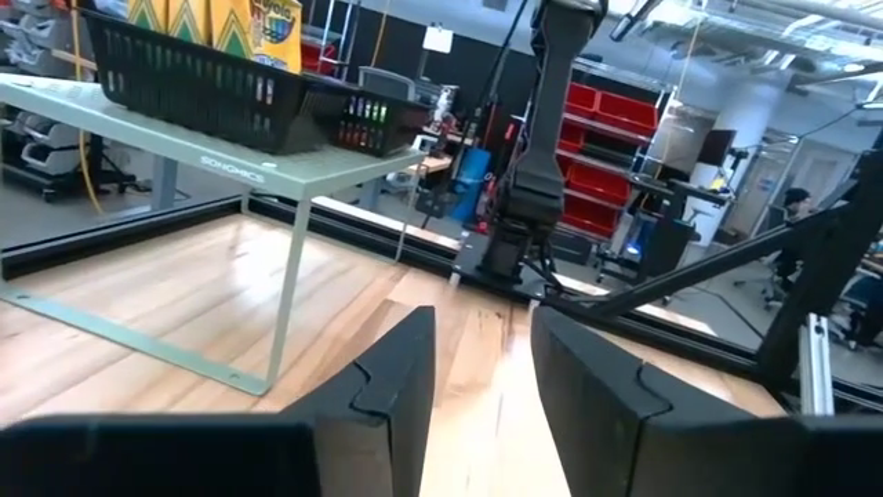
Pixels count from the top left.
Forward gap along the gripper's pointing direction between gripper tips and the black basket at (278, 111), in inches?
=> 8
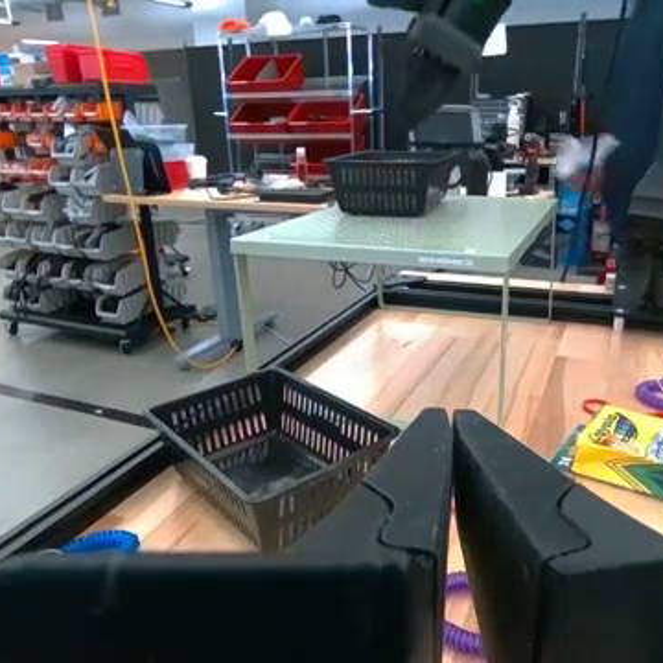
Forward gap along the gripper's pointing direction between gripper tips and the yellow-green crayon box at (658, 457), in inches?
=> 10
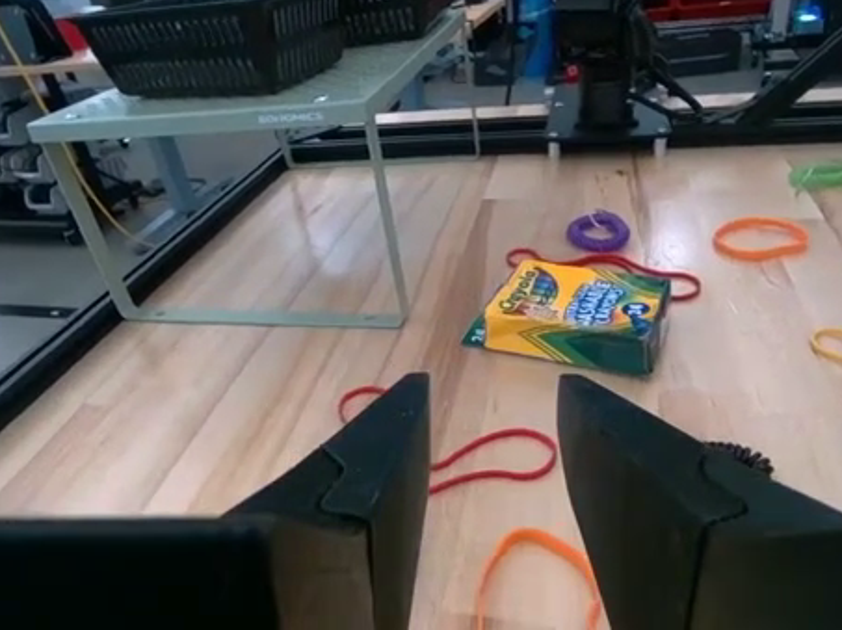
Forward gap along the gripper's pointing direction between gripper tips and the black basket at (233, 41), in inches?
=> 11
